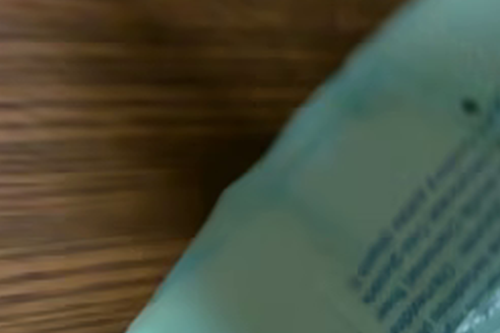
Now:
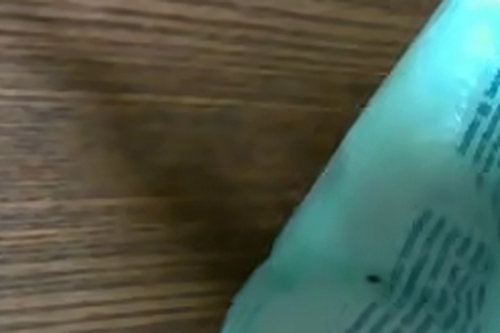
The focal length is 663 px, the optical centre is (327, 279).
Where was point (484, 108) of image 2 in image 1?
out of view
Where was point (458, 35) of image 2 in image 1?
out of view
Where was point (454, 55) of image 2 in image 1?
out of view
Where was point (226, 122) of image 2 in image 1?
out of view
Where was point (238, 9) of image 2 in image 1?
out of view
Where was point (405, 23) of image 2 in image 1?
out of view
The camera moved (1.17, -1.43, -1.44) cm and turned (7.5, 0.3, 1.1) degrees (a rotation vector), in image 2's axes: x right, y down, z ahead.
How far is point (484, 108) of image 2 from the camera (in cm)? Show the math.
Same point in image 1: out of view, so can't triangulate
Estimated depth ~ 9.3 cm
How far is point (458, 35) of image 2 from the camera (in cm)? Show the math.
Same point in image 1: out of view, so can't triangulate
Estimated depth ~ 9.1 cm
